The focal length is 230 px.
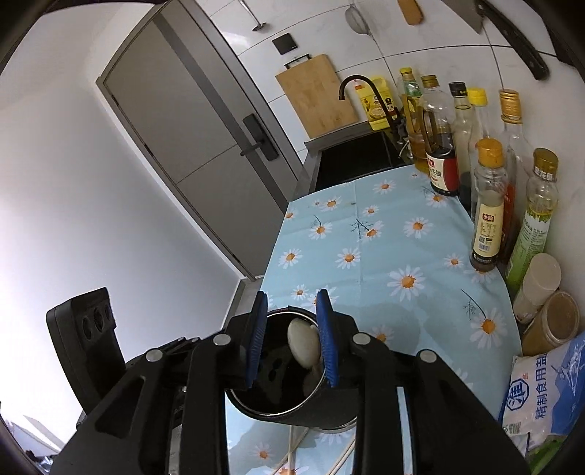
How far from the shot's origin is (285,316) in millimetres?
205

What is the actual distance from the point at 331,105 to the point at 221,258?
145.2cm

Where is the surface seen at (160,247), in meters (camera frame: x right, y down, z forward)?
(-0.885, 0.037, 1.351)

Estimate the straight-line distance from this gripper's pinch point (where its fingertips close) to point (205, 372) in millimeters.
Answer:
75

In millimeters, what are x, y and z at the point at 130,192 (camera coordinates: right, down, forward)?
(-1060, -335, 1188)

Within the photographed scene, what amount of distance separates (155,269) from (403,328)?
1.452 metres

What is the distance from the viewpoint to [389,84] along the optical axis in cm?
75.1

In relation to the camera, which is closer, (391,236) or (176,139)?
(391,236)

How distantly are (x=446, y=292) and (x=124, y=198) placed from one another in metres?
1.613

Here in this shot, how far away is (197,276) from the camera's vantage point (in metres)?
1.589

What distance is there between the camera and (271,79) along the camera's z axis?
84.4 cm

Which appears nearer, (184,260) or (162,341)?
(162,341)

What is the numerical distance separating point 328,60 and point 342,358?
107.2cm

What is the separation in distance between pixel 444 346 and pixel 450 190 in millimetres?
331

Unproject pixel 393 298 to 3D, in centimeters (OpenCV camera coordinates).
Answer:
(16.3, 8.8, 32.1)

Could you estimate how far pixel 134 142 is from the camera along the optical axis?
1.170 m

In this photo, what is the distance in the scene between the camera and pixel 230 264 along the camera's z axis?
1897 mm

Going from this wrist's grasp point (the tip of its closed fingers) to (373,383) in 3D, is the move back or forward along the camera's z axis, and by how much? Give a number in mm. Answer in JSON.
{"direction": "back", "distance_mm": 73}

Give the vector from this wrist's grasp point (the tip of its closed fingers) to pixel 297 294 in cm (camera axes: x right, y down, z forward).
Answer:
(1.3, 6.4, 30.1)

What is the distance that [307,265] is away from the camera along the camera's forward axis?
0.475 m

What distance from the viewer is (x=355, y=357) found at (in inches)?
2.83

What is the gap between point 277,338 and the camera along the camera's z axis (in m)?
0.216

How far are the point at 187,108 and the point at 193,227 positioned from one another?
915 millimetres

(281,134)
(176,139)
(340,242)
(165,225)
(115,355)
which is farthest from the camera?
(165,225)

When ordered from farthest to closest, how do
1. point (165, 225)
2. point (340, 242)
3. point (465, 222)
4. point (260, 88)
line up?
1. point (165, 225)
2. point (260, 88)
3. point (340, 242)
4. point (465, 222)

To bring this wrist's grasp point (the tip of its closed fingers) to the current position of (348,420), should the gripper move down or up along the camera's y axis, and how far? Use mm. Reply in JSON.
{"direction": "down", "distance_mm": 183}

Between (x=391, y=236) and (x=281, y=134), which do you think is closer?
(x=391, y=236)
